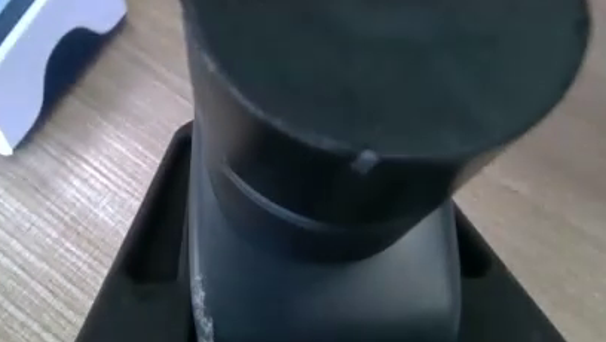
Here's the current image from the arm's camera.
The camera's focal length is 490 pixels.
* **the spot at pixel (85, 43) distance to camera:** 0.234 metres
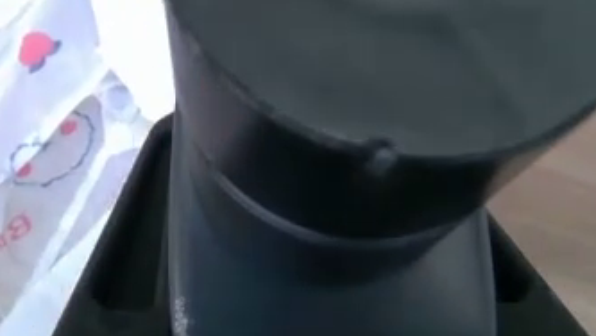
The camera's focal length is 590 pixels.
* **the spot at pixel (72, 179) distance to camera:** 0.408 metres
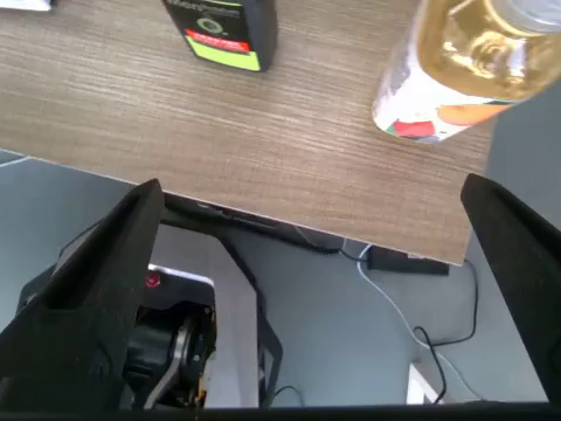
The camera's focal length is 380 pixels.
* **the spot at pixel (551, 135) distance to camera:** 1.024 metres
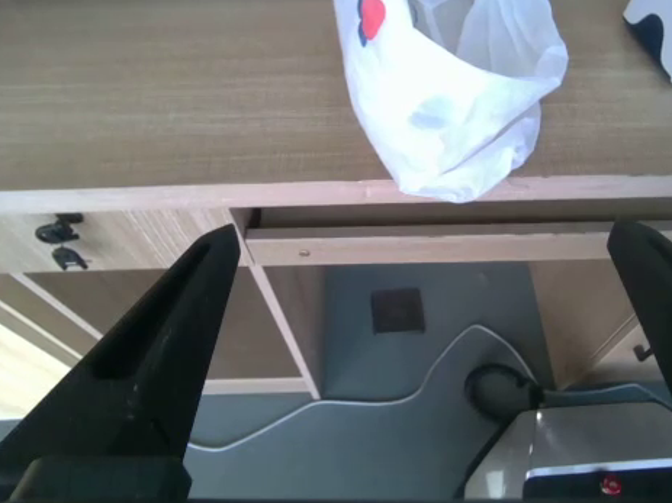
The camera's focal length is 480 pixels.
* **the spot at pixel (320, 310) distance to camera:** 1.018 metres
